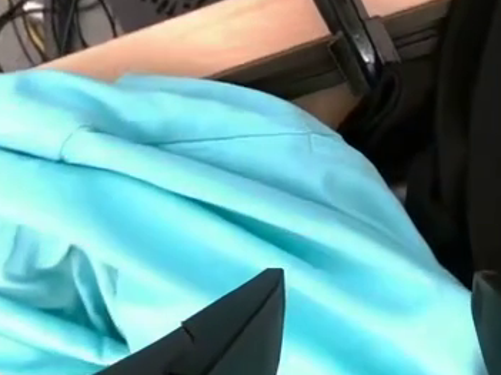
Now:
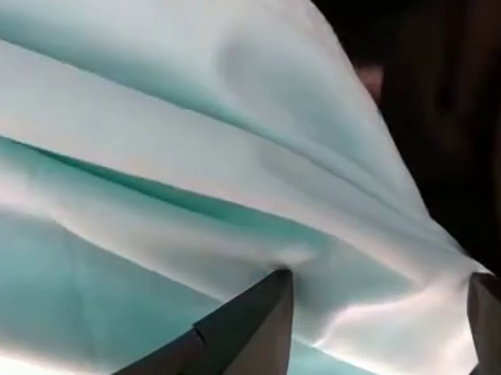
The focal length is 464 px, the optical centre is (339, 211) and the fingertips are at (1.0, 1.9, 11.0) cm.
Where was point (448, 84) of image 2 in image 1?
[436, 187]
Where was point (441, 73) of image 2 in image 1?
[432, 183]
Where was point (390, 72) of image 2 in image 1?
[409, 188]
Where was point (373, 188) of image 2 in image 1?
[400, 241]
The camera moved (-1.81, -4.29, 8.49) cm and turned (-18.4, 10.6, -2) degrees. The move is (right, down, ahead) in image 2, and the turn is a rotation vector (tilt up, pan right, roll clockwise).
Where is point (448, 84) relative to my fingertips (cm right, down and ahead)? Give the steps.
In image 1: (436, 187)
Lens distortion: small
Without the rotation = (436, 187) rotated by (18.4, -10.6, 2) degrees = (355, 34)
Shift in x = 355 - 448 = -93 px
Pixels from centre = 355 - 339 = 16 px
Depth = (focal length × move right - pixels from centre × move ahead) / shift = (464 × (-1.81) - 16 × 8.49) / (-93) = (-839.84 - 135.84) / (-93) = -975.68 / (-93) = 10.5 cm
Right of the camera = (x - centre x) × depth / focal length = (448 - 339) × 10.5 / 464 = 2.5 cm
Down from the camera = (y - centre y) × depth / focal length = (84 - 211) × 10.5 / 464 = -2.9 cm
Offset = (right, down, depth) - fingertips = (2.5, -2.9, 10.5) - (1.0, 1.9, 11.0) = (1.5, -4.8, -0.5) cm
Between the fingers? no
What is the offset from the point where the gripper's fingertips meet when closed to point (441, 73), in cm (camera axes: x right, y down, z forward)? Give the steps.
In image 1: (432, 183)
Lens distortion: small
Without the rotation = (432, 183) rotated by (18.4, -10.6, 2) degrees = (351, 29)
Shift in x = 351 - 441 = -90 px
Pixels from centre = 351 - 339 = 12 px
Depth = (focal length × move right - pixels from centre × move ahead) / shift = (464 × (-1.81) - 12 × 8.49) / (-90) = (-839.84 - 101.88) / (-90) = -941.72 / (-90) = 10.5 cm
Right of the camera = (x - centre x) × depth / focal length = (441 - 339) × 10.5 / 464 = 2.3 cm
Down from the camera = (y - centre y) × depth / focal length = (73 - 211) × 10.5 / 464 = -3.1 cm
Offset = (right, down, depth) - fingertips = (2.3, -3.1, 10.5) - (1.0, 1.9, 11.0) = (1.3, -5.0, -0.5) cm
Between the fingers? no
